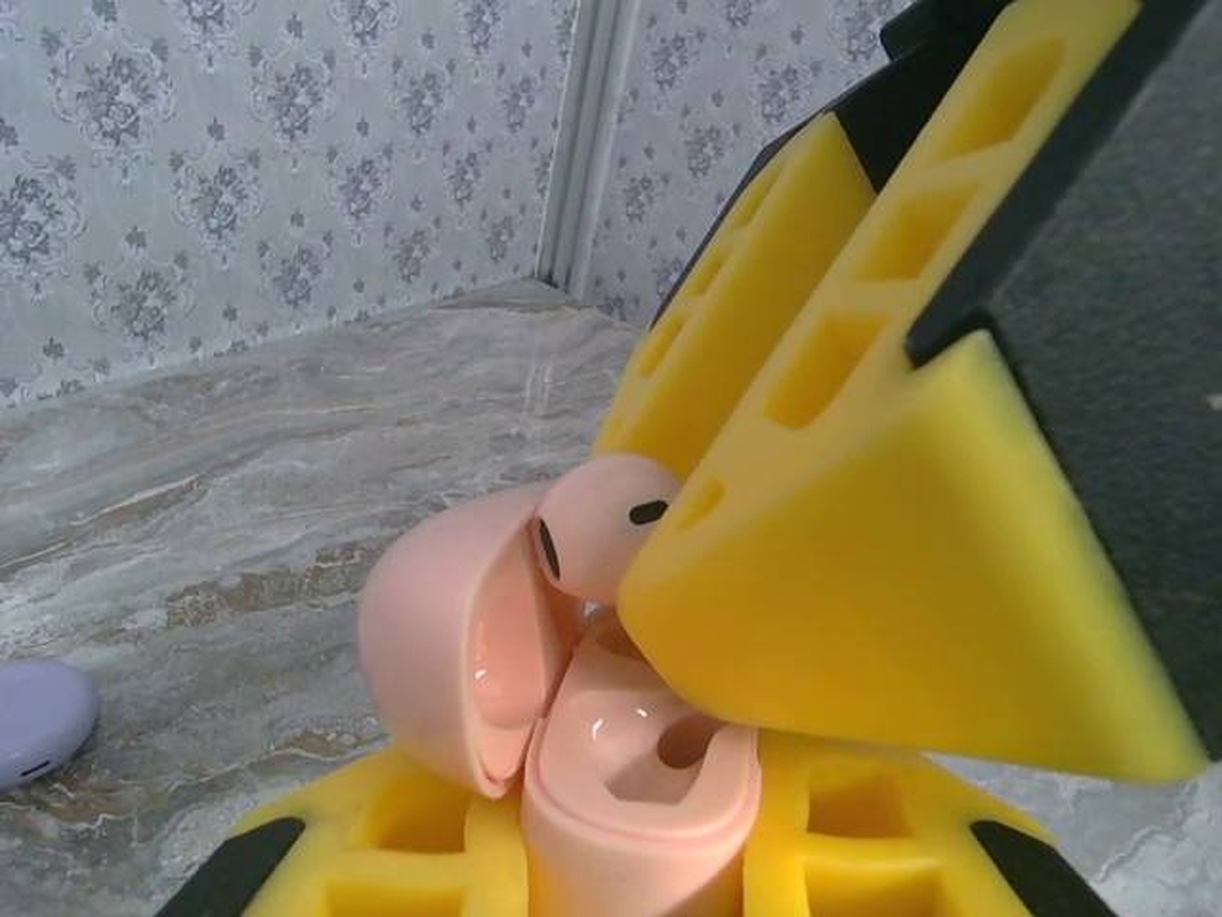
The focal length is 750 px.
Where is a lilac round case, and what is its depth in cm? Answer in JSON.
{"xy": [48, 702], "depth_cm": 27.8}
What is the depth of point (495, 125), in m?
0.69
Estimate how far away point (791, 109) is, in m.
0.64
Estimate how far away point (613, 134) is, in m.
0.75
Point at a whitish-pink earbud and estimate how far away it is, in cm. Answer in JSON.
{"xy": [596, 516], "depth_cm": 7.0}
